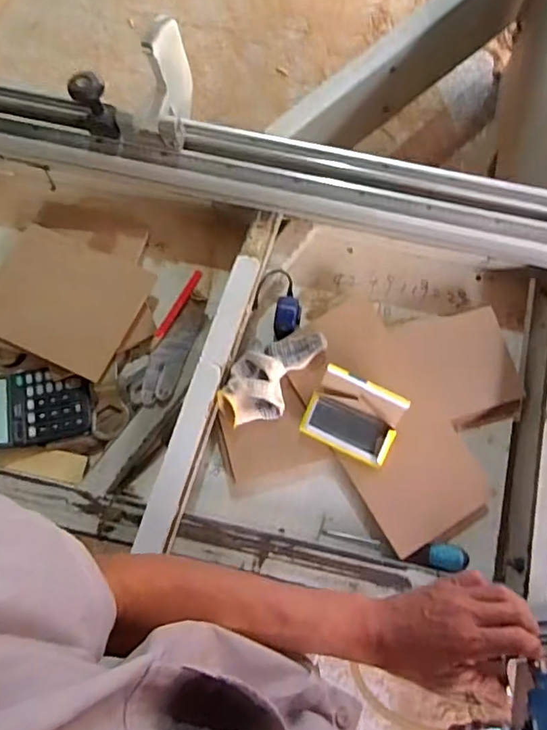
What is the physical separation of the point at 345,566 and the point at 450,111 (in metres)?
1.67

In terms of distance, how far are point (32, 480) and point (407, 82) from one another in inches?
54.65

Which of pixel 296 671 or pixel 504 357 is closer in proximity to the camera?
pixel 296 671

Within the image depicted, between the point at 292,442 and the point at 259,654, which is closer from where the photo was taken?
the point at 259,654

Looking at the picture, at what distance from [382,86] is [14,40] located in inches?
57.18

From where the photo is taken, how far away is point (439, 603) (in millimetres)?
466

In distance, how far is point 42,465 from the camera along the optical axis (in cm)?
81.4

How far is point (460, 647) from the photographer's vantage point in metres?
0.44

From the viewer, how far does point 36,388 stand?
839 mm

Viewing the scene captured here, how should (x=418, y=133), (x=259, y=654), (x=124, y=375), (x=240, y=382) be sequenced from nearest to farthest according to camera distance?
1. (x=259, y=654)
2. (x=240, y=382)
3. (x=124, y=375)
4. (x=418, y=133)

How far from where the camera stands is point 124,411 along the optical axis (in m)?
0.84

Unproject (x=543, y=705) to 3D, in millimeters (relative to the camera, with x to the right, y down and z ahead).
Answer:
(212, 265, 418)

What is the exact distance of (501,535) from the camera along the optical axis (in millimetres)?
778

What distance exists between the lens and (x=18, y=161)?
0.92 m

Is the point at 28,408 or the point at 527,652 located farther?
the point at 28,408

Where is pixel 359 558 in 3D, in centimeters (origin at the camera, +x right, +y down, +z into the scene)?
(12.1, 27.0, 75.0)

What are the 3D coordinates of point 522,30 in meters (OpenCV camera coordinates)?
(0.813, -1.092, 1.625)

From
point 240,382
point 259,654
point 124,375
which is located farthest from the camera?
point 124,375

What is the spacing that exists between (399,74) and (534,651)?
1.39 m

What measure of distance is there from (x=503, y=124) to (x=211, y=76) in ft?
3.37

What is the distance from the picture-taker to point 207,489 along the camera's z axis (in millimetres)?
823

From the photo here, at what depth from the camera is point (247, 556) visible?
75.7 cm

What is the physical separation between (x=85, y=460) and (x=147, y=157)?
1.533 ft
